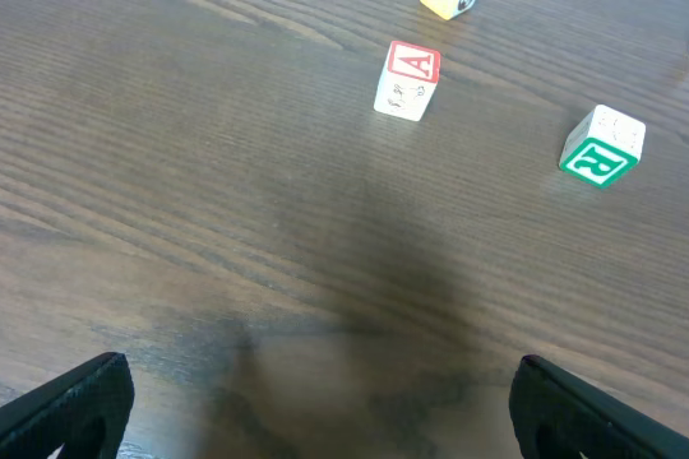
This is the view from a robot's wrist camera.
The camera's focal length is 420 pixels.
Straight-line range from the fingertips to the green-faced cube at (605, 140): 22.2 cm.
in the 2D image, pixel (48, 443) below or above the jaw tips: Below.
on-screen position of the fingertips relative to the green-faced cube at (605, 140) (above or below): Below.
